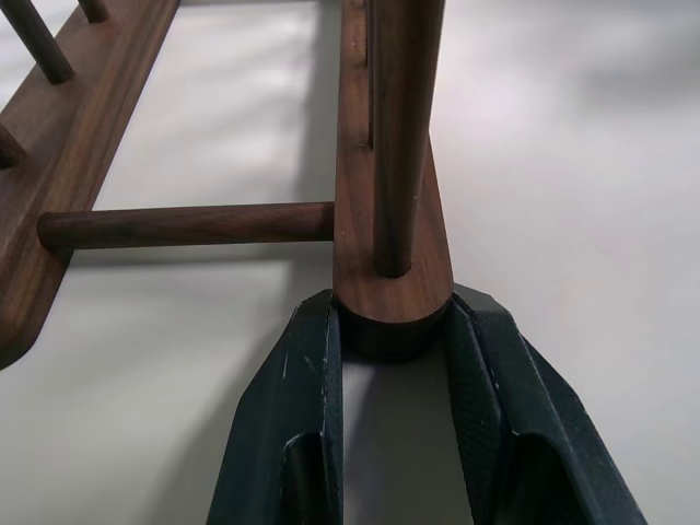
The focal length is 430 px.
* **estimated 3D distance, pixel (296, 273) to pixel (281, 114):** 68mm
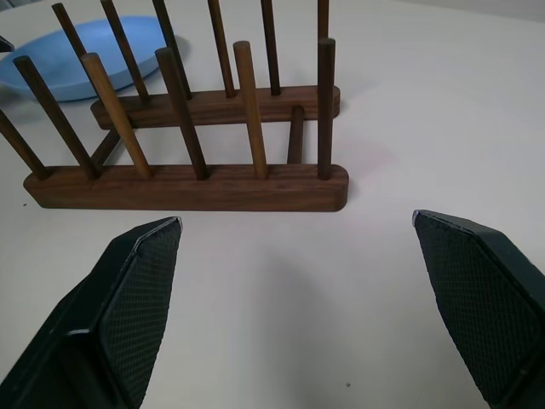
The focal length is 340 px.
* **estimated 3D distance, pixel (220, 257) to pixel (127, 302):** 123mm
